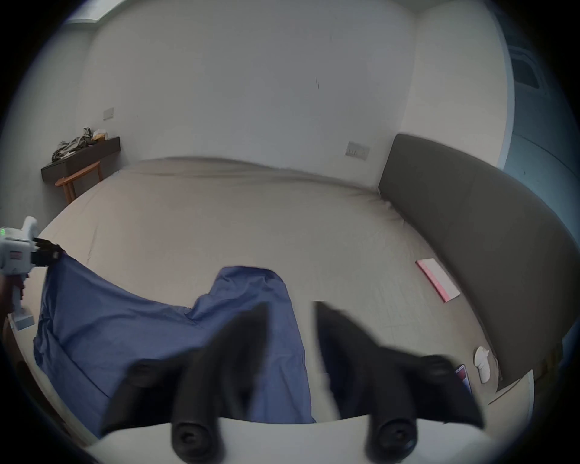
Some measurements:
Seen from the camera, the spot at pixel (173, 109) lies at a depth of 83.7 cm.
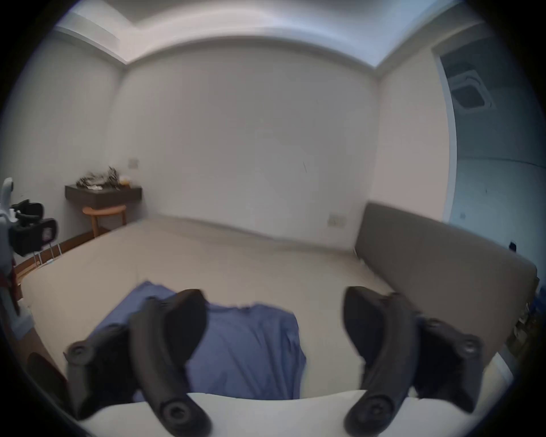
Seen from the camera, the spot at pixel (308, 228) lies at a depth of 147.4 cm.
